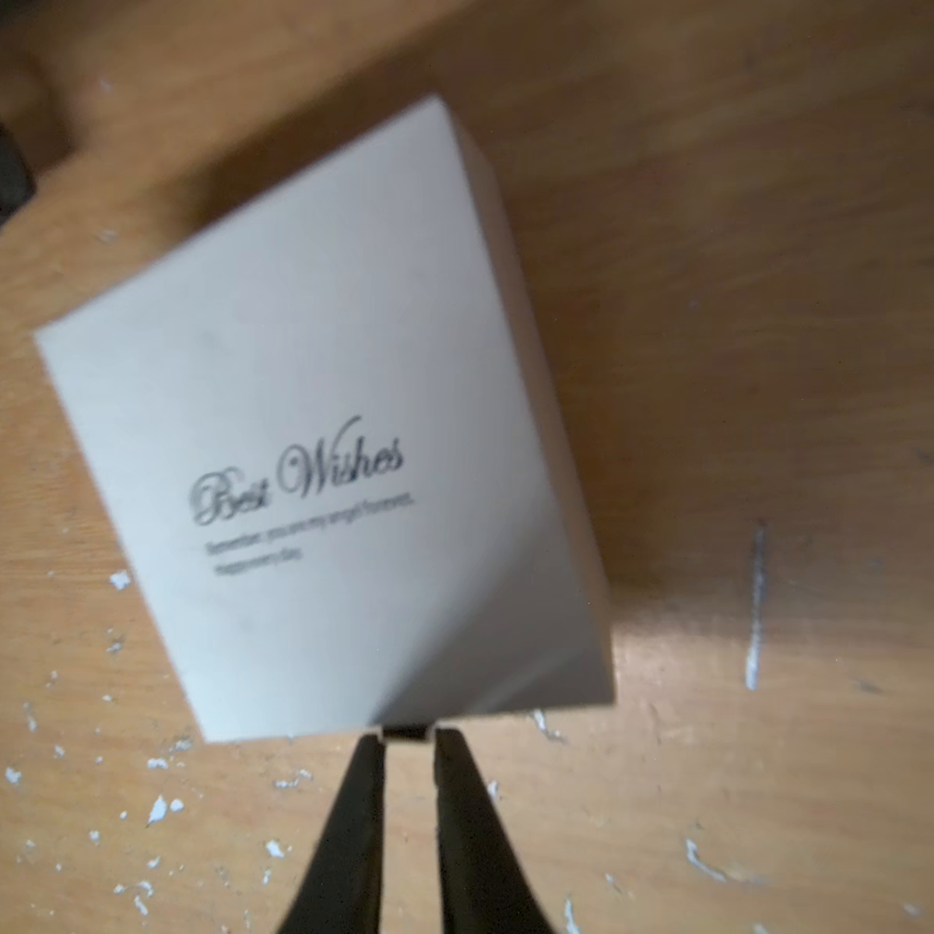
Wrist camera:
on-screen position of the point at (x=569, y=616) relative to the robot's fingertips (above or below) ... above
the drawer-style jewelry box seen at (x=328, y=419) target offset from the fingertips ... left by 0.010 m, up by 0.059 m, forward by 0.010 m
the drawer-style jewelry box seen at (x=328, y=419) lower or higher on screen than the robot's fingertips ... higher
